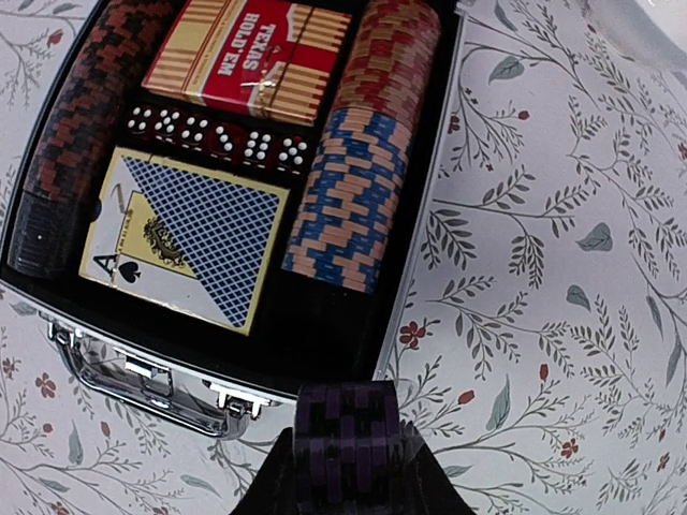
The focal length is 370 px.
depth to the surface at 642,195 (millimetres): 194
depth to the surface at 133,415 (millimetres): 163
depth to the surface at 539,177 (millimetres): 187
